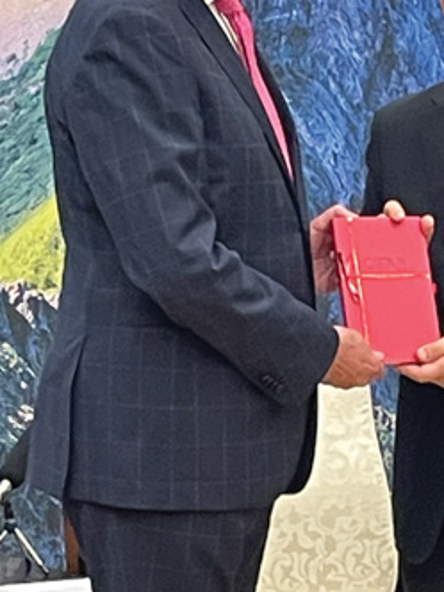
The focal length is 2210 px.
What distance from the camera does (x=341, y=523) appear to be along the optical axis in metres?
4.64

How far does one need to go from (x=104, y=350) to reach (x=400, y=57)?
438 centimetres

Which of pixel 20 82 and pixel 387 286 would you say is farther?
pixel 20 82

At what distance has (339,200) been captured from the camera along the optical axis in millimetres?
6864

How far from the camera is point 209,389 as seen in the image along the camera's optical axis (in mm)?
2746

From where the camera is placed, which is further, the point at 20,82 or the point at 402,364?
the point at 20,82

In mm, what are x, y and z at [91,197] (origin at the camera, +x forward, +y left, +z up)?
(2776, 162, 123)

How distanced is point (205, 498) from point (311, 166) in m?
4.16

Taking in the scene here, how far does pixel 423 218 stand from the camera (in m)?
3.03

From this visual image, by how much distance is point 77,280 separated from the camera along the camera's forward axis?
281 centimetres

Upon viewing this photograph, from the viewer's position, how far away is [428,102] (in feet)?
10.6

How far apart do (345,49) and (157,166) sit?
432 cm

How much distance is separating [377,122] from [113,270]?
674 mm

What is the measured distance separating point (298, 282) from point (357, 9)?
4189 millimetres

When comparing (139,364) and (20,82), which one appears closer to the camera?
(139,364)

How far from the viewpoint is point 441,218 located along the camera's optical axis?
3.13 meters

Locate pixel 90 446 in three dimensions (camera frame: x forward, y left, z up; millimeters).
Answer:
(2758, 164, -188)

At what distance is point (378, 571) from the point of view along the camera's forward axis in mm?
4694

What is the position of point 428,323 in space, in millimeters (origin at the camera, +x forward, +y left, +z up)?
(2966, -278, -37)

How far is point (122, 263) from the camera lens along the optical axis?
8.89 feet

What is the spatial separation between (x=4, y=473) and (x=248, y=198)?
6.44 ft
